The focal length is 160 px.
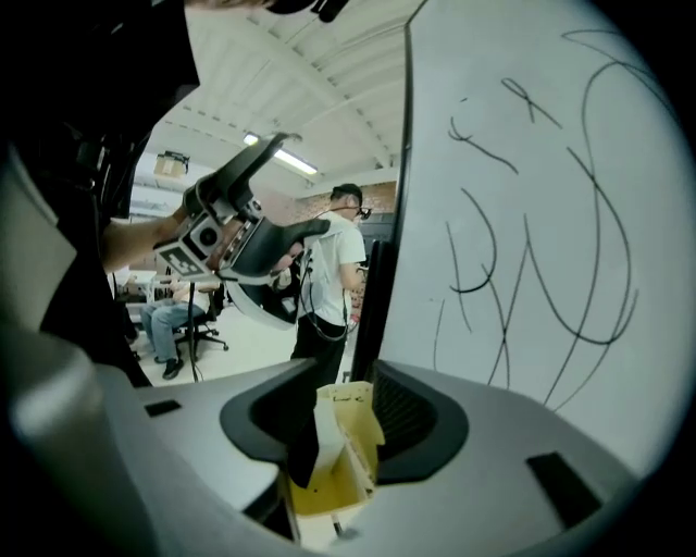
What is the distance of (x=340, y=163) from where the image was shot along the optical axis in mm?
2762

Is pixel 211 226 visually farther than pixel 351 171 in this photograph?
No

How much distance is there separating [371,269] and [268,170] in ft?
12.41

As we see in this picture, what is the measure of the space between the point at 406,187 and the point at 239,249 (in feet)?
0.63

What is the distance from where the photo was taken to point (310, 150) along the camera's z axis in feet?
7.90

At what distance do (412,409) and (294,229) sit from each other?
19.2cm

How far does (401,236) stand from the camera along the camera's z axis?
0.15 metres

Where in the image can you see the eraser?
(325, 425)

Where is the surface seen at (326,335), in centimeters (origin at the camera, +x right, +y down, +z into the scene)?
(-9.6, 28.8, 78.4)

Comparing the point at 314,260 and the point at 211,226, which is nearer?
the point at 211,226

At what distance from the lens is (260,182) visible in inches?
116.10

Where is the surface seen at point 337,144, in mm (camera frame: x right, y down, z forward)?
(-136, -2137, 2204)

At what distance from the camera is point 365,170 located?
280.2 centimetres

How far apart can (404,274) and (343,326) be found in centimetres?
70.5

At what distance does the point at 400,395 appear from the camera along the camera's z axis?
7.0 cm

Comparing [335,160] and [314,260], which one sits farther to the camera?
[335,160]

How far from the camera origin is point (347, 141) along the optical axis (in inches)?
83.89

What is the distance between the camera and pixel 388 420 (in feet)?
0.25

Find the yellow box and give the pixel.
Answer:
[346,462]
